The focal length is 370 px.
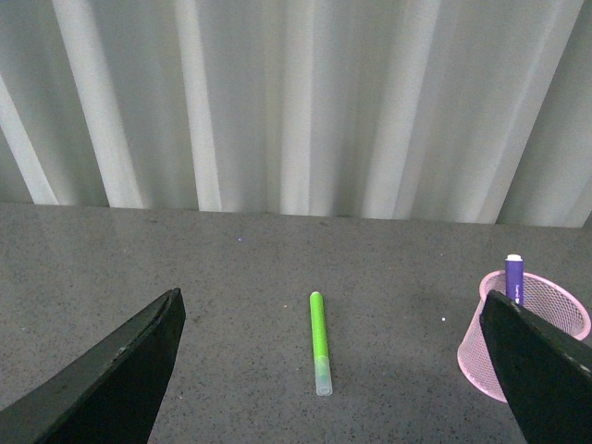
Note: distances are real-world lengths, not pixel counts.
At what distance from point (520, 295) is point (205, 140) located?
18.40 inches

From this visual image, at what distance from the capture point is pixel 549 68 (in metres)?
0.503

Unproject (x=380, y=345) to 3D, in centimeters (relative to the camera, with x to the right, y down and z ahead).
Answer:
(9.6, 13.3, 41.7)

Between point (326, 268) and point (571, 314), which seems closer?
point (571, 314)

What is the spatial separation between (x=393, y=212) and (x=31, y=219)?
2.012 ft

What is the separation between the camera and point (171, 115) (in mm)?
607

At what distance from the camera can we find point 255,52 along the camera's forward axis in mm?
543

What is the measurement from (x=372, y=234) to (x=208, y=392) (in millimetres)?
368

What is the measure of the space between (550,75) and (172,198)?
637 millimetres

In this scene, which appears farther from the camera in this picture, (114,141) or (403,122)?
(114,141)

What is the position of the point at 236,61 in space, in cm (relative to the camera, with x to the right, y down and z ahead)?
(-8.7, -24.3, 53.8)

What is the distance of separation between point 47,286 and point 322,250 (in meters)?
0.379

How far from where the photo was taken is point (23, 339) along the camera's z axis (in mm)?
402

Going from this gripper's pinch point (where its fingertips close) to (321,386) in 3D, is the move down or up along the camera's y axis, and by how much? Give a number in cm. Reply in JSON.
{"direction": "down", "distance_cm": 13.4}

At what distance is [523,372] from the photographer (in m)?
0.083

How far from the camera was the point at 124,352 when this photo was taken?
0.238 feet

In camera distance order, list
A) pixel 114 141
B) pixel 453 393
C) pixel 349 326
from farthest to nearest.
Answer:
pixel 114 141 > pixel 349 326 > pixel 453 393

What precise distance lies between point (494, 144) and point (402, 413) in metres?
0.432

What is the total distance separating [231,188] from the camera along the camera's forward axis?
2.101 feet

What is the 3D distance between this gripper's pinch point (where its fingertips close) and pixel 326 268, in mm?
433

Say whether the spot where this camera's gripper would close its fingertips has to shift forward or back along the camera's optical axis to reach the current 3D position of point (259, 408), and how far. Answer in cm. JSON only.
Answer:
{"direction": "forward", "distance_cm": 24.4}

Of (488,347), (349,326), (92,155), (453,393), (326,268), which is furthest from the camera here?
(92,155)

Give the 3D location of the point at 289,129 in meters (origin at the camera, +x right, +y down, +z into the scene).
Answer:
(-0.011, -0.154, 0.584)

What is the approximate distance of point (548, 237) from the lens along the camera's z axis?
2.079ft

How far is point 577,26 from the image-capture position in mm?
505

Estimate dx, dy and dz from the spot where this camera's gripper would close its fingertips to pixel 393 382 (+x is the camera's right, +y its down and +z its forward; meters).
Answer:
(0.091, 0.137, 0.275)

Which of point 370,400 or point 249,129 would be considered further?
point 249,129
